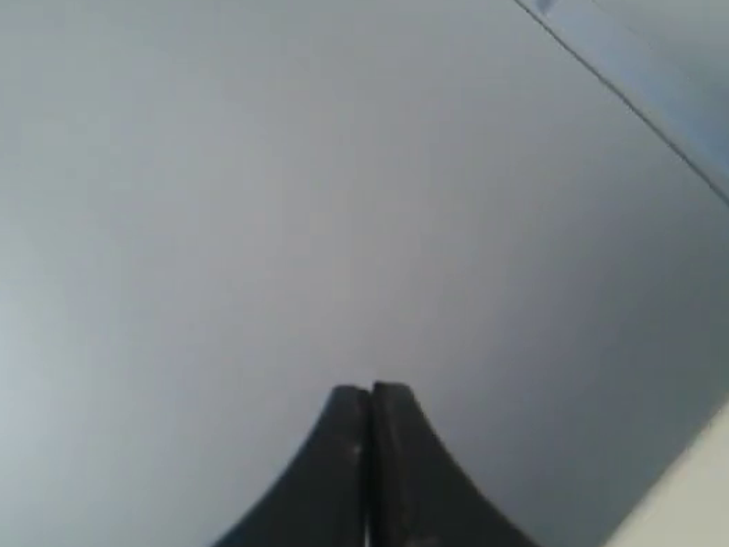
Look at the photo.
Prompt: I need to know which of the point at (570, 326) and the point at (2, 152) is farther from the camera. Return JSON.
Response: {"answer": "point at (570, 326)"}

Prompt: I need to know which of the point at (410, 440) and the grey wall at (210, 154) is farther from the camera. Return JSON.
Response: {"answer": "grey wall at (210, 154)"}

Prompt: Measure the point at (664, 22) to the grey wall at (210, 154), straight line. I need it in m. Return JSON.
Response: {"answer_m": 0.606}

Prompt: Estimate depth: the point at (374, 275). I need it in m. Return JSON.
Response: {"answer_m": 0.869}

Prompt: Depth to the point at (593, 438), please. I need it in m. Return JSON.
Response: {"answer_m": 0.929}

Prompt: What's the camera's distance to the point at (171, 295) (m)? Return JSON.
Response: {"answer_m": 0.828}

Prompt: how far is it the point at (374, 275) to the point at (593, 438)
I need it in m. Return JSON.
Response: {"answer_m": 0.373}

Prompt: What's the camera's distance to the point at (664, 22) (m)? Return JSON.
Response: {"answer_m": 0.880}

